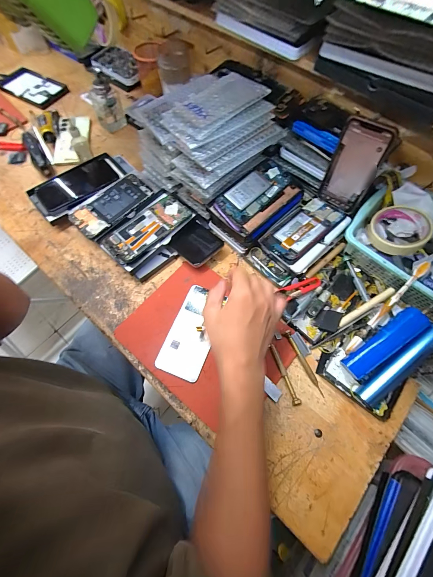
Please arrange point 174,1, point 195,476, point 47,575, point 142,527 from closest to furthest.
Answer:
point 47,575
point 142,527
point 195,476
point 174,1

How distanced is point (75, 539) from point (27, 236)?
0.502m

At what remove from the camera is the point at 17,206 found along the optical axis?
1.720 feet

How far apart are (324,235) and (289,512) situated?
43.0 centimetres

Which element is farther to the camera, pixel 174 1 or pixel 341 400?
pixel 174 1

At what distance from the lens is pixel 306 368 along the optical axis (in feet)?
1.396

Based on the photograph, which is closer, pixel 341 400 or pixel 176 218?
pixel 341 400

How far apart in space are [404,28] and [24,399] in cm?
59.7

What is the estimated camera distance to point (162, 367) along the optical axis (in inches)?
16.15

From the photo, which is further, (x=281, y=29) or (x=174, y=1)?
(x=174, y=1)

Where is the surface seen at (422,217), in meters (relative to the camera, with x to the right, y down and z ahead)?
(0.352, -0.121, 0.469)

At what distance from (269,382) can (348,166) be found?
0.379 m

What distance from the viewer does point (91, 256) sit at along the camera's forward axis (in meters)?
0.493

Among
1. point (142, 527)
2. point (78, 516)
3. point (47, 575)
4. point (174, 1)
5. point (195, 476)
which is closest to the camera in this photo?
point (47, 575)

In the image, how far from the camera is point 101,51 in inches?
28.14

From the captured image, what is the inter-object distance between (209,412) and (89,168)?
1.877ft

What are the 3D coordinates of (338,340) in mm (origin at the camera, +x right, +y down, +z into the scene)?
(198, 85, 439)

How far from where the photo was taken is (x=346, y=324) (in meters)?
0.438

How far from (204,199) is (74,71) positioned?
0.649 meters

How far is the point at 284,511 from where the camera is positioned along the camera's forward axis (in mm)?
345

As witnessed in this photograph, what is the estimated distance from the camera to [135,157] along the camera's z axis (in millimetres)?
610

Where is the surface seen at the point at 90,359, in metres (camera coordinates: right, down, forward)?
(-0.260, 0.147, 0.525)

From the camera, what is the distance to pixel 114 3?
614 millimetres
